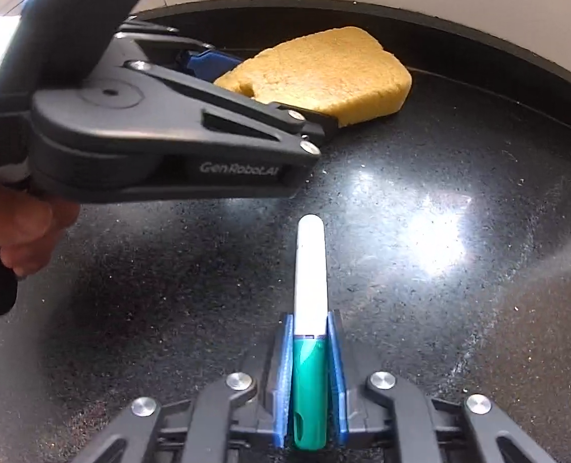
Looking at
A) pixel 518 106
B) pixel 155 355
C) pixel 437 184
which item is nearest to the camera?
pixel 155 355

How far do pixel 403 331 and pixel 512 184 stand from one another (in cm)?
11.3

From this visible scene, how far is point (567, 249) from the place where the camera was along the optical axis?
0.13 metres

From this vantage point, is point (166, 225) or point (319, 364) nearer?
point (319, 364)

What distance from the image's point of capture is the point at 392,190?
0.15 metres

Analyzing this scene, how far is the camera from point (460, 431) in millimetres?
57

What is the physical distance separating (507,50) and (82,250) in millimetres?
305

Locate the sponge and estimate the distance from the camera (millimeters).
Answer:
(334,73), 149 millimeters

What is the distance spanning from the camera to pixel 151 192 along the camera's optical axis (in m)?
0.08

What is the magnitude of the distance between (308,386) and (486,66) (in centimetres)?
22.8

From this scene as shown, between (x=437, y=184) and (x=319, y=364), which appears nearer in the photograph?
(x=319, y=364)

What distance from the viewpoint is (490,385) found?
0.11m

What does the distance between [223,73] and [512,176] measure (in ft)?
0.62

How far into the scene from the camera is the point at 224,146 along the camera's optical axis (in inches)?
3.30

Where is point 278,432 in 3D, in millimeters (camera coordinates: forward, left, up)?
(63, 3, -48)

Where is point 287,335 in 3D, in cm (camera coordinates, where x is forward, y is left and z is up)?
(10.5, 0.0, -3.7)

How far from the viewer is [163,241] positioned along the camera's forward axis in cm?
15.4

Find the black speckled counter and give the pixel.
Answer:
[486, 295]

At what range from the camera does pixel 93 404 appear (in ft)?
0.40
